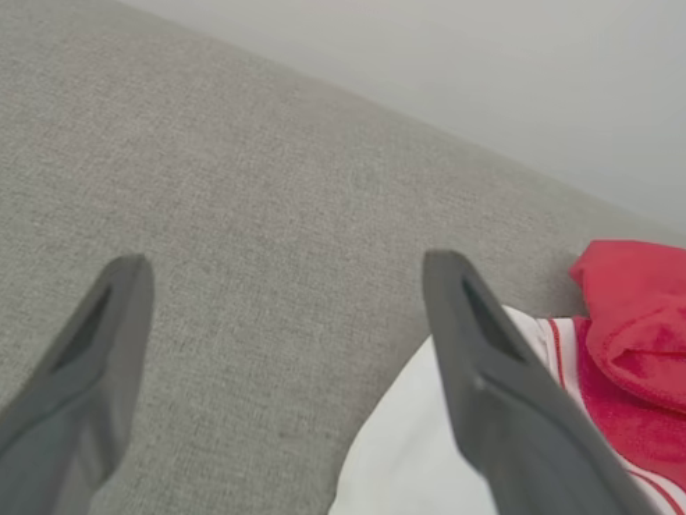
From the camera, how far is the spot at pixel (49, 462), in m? 0.074 m
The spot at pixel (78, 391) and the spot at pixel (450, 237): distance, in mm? 294 mm
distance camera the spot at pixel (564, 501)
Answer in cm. 6.9 cm
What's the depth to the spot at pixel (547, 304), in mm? 348 mm
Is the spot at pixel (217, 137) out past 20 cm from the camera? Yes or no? yes
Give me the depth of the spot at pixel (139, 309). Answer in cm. 9.8 cm
